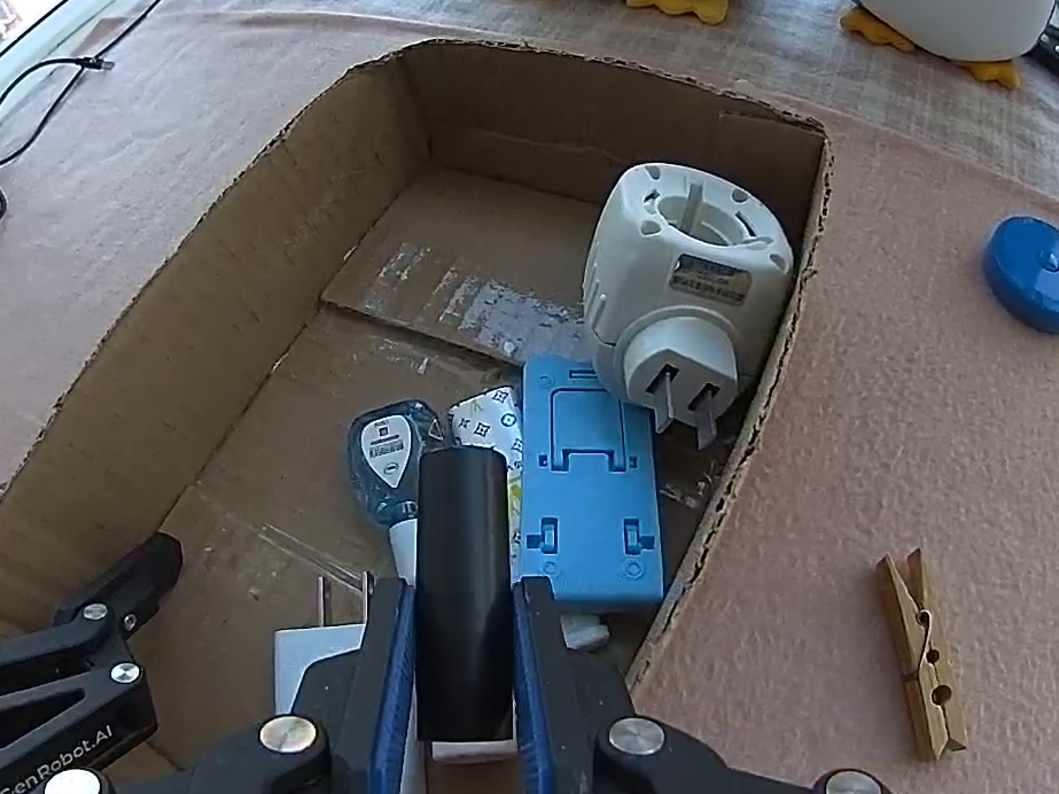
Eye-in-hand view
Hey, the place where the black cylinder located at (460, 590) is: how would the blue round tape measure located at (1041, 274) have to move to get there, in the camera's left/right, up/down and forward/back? Left by 0.211 m / down by 0.080 m / back by 0.075 m.
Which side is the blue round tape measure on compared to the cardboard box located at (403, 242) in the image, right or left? Right.
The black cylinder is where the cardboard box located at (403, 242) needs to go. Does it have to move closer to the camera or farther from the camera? Closer.
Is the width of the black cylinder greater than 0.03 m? No.
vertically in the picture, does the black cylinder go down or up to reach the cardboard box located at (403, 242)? Up.
